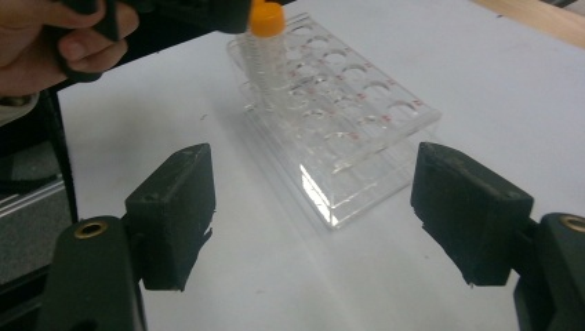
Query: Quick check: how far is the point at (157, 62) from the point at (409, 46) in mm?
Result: 300 mm.
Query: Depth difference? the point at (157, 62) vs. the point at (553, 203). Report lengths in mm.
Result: 159 mm.
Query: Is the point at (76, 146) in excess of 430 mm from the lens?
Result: No.
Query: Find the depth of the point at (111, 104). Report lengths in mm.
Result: 329 mm.
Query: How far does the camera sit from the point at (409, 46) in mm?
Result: 339 mm.
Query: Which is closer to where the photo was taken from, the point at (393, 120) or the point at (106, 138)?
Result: The point at (393, 120).
